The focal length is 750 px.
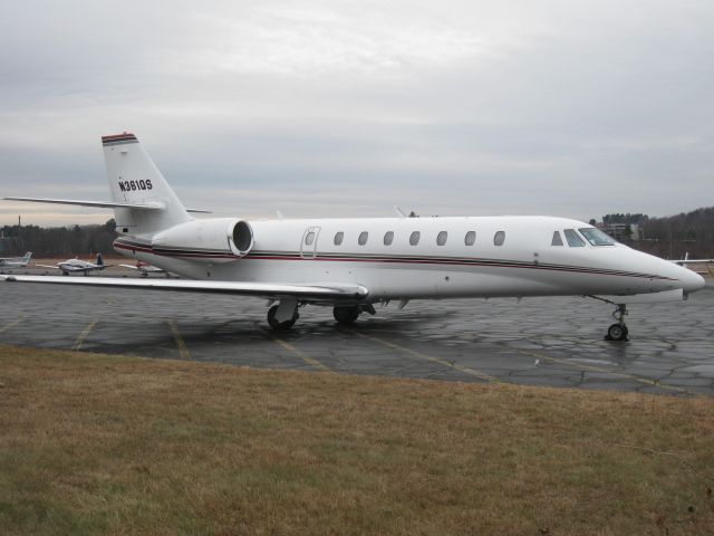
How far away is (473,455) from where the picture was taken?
5.80 meters

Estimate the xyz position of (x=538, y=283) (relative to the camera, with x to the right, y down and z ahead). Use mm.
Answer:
(3753, 312, 15531)

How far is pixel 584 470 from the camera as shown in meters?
5.38

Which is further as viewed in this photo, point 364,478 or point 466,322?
point 466,322

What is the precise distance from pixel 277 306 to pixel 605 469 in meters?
12.6

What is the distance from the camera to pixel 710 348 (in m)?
13.4

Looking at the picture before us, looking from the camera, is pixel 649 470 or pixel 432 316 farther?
pixel 432 316

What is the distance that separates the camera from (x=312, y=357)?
501 inches

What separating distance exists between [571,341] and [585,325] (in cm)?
359

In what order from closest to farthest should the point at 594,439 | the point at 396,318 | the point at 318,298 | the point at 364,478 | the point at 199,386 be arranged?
1. the point at 364,478
2. the point at 594,439
3. the point at 199,386
4. the point at 318,298
5. the point at 396,318

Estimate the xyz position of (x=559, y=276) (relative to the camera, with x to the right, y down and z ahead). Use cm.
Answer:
(411, 17, 1522)

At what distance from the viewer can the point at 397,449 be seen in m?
5.95

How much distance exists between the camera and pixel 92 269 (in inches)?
2537

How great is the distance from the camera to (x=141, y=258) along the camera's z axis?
70.5 feet

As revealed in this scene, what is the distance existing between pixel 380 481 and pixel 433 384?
12.7ft

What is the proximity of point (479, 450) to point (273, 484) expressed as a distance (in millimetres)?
1739

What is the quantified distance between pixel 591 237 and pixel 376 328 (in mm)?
5527

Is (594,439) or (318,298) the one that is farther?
(318,298)

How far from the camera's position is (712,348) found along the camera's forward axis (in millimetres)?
13398

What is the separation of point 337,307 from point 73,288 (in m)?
28.9

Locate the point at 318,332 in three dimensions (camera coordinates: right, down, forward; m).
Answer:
(-0.90, 1.50, 17.58)

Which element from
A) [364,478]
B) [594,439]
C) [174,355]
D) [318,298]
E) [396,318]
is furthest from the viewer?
[396,318]

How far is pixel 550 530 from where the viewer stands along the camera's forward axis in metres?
4.31
